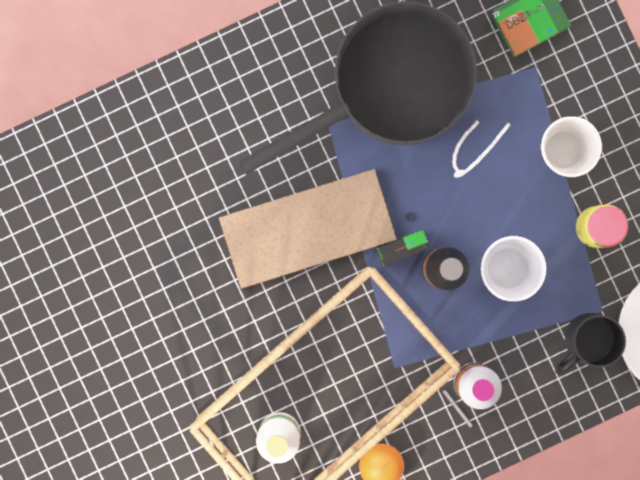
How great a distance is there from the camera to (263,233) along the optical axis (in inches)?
125.69

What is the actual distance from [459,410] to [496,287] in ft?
0.618

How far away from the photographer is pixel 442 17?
3.142 metres

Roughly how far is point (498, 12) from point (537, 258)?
1.185ft

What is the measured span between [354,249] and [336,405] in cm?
23.1

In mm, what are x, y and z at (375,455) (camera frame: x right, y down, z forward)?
(79, 308, 3171)

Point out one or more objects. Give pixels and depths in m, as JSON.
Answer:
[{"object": "cup", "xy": [571, 146], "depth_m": 3.223}, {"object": "box", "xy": [307, 228], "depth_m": 3.192}]

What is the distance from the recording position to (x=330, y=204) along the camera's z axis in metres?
3.193

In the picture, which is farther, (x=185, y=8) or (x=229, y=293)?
(x=185, y=8)

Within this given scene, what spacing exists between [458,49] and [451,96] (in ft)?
0.226

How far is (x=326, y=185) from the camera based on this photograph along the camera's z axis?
3193mm

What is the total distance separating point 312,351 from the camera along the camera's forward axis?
322.6 centimetres

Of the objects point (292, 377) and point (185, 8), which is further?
point (185, 8)

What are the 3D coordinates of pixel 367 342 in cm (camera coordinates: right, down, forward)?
(6.9, 14.9, 322.6)

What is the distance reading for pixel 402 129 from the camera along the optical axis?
3.224 m

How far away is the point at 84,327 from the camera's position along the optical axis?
3226mm

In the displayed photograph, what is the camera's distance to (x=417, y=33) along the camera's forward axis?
3.225 meters
